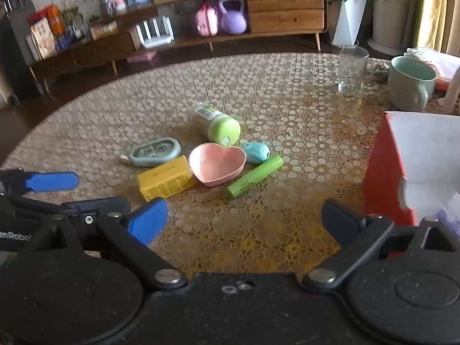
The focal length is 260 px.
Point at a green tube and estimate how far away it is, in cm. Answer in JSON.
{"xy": [254, 175], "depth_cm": 31.5}
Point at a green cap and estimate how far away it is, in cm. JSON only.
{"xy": [216, 124], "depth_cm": 35.3}
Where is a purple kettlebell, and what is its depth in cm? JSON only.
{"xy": [232, 15], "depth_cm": 155.9}
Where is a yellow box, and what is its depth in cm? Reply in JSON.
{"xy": [166, 177], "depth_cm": 30.7}
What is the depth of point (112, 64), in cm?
179.8
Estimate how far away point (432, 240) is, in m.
0.07
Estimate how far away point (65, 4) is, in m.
1.67
